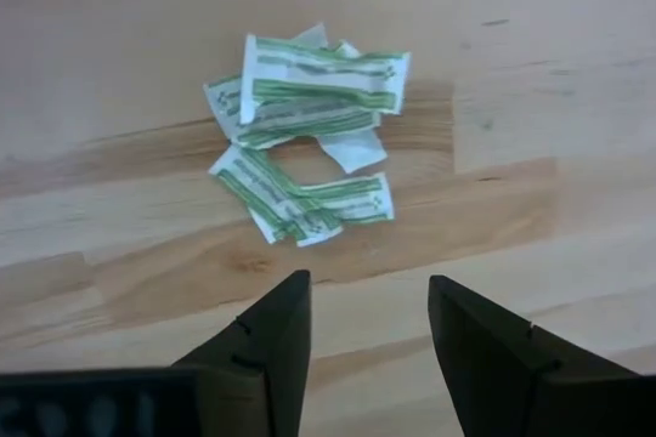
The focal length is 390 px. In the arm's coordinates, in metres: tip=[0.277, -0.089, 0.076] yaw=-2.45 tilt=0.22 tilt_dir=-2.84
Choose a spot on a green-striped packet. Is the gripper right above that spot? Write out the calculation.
Green-striped packet: pixel (293, 71)
Going straight down, the gripper lands at: (331, 204)
Error right in the image ≈ -0.013 m
Error up in the image ≈ 0.053 m
Image right, in the arm's axes = (cos(yaw), sin(yaw)) = (cos(-2.45), sin(-2.45)) = (-0.770, -0.638)
Image up, in the arm's axes = (-sin(yaw), cos(yaw)) = (0.638, -0.770)
Move = error right · image right + error up · image up = -0.013 · (-0.770, -0.638) + 0.053 · (0.638, -0.770) = (0.044, -0.033) m
New position = tip + move = (0.277, -0.089) + (0.044, -0.033) = (0.321, -0.122) m
Distance to move = √(0.044² + (-0.033)²) = 0.055 m
Lined up (within 0.02 m)? 0.055 ≥ 0.02, so no
